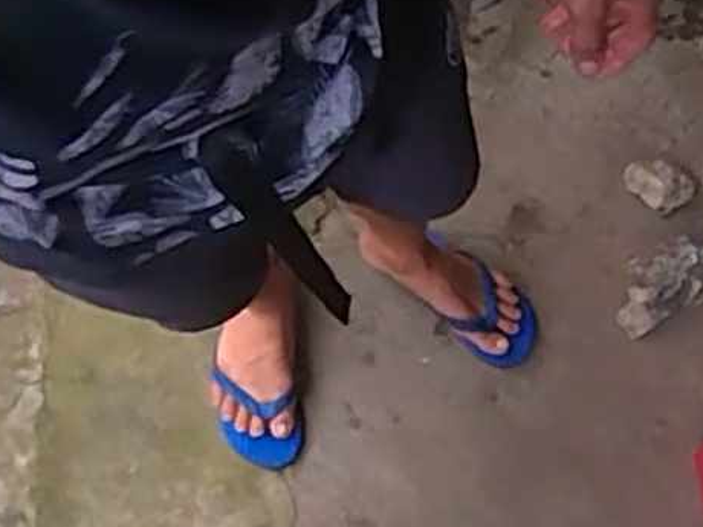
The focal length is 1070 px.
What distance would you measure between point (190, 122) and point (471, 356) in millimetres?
988

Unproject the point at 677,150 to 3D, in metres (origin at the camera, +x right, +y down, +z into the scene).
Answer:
(0.456, -0.158, 1.466)

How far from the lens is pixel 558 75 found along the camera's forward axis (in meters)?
1.478

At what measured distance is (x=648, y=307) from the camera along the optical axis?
1357mm

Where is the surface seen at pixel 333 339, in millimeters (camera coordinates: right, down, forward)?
(-22, 99, 1396)

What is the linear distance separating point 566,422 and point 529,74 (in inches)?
19.41

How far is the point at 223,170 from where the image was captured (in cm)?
56.2

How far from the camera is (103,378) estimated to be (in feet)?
4.648

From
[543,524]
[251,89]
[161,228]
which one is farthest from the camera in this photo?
[543,524]

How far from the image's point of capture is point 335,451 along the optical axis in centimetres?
136.7

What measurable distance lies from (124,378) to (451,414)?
0.426m

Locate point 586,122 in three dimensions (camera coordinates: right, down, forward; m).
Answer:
(0.327, -0.196, 1.470)

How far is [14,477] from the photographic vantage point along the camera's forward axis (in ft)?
4.532

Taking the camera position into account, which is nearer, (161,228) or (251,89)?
(251,89)

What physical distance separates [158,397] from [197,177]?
847mm

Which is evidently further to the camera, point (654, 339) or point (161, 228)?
point (654, 339)

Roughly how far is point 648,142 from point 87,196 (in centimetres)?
103.2

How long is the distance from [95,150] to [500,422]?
1.033m

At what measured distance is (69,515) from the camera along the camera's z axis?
1361 millimetres

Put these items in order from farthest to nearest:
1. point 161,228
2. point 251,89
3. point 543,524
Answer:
point 543,524 > point 161,228 > point 251,89

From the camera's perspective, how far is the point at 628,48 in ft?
2.343

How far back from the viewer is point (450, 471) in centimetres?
135.9

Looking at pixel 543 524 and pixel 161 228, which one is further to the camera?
pixel 543 524
